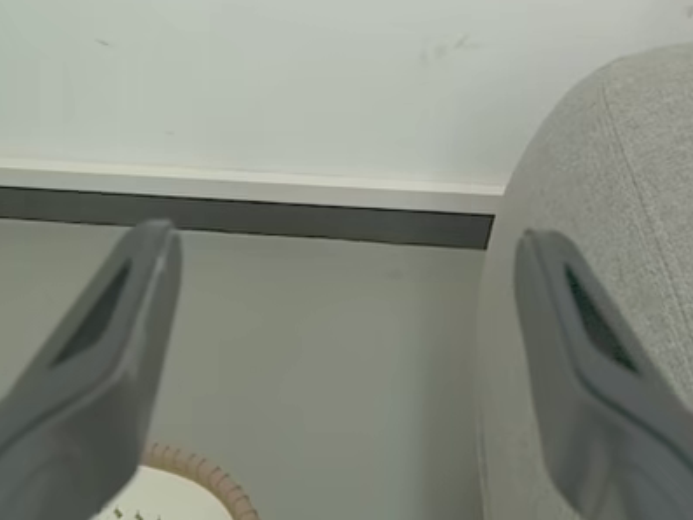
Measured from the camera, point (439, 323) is 30 in away.
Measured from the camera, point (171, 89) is 29 in away.
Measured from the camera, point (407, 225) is 32 in away.
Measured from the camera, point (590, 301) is 4 in away.
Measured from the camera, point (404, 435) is 26 in away.
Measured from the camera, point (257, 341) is 29 in away.
